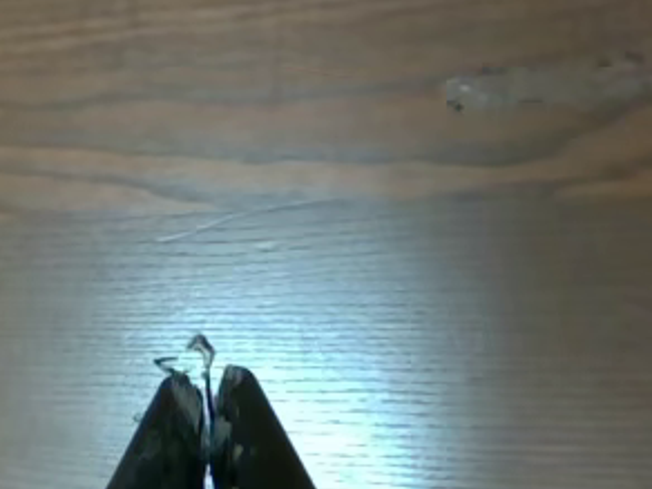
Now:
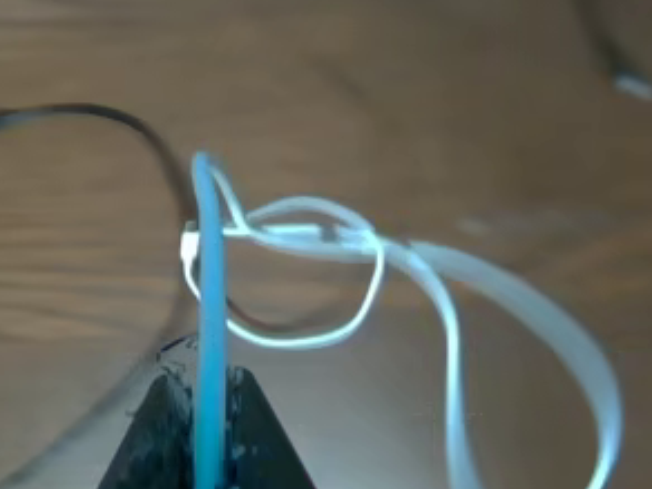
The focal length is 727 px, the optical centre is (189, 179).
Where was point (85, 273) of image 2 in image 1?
out of view
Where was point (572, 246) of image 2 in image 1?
[578, 85]
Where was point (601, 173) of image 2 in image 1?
out of view
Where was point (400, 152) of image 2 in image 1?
out of view
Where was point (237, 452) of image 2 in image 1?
on the gripper
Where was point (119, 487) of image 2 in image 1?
on the gripper
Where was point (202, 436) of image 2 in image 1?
on the gripper
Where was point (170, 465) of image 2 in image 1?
on the gripper
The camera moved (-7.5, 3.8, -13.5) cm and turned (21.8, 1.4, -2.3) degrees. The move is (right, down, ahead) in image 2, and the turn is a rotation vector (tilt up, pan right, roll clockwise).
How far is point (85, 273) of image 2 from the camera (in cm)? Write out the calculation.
Same point in image 1: out of view, so can't triangulate
Depth by eye ≈ 47.7 cm
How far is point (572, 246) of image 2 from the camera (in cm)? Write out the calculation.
Same point in image 1: (578, 85)
Lens distortion: small
Corrected for the turn = (578, 85) rotated by (-21.8, -1.4, 2.3) degrees = (564, 381)
Shift in y = 381 - 246 = 135 px
Pixels from centre = 381 - 179 = 202 px
Depth = (focal length × move down - pixels from centre × move ahead) / shift = (727 × 3.8 - 202 × (-13.5)) / 135 = (2762.6 - (-2727)) / 135 = 5489.6 / 135 = 40.7 cm
